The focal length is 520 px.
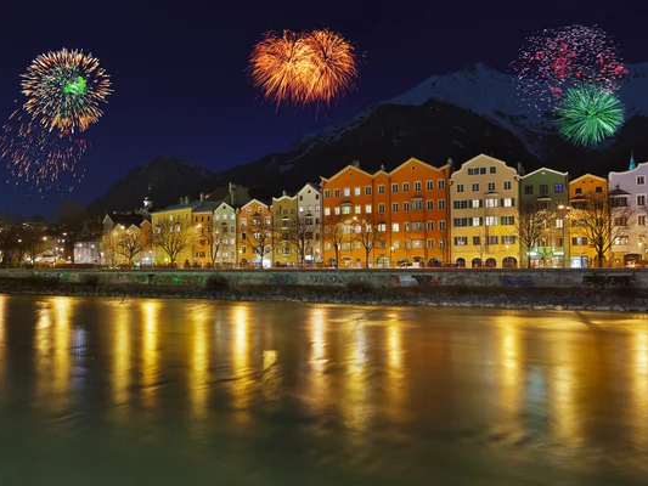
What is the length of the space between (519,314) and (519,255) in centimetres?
3142

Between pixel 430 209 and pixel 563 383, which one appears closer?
pixel 563 383

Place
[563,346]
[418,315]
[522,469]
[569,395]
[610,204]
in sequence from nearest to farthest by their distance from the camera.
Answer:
[522,469]
[569,395]
[563,346]
[418,315]
[610,204]

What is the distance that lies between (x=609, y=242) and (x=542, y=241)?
770 cm

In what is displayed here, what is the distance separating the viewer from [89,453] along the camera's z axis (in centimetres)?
1193

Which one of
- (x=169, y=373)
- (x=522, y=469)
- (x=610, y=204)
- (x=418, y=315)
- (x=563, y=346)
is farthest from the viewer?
(x=610, y=204)

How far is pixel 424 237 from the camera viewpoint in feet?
248

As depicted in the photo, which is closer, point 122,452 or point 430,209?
point 122,452

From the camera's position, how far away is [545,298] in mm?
44980

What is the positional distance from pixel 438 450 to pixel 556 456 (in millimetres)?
2559

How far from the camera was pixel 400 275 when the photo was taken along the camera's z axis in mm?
54836

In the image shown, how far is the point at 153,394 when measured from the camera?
17.0 metres

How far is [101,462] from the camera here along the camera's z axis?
37.4ft

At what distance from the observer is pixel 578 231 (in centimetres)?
6634

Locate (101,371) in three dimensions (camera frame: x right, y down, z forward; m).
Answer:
(-8.79, 5.07, 20.63)

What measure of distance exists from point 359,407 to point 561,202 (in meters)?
61.7

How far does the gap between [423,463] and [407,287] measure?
42.6 meters

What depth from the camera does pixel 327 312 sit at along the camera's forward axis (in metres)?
42.9

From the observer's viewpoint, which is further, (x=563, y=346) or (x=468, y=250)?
(x=468, y=250)

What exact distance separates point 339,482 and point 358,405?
5321 mm

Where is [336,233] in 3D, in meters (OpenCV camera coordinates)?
(1.77, -1.32, 76.34)

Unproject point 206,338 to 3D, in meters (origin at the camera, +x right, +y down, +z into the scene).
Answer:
(-6.58, 5.33, 29.21)

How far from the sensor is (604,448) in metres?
12.2
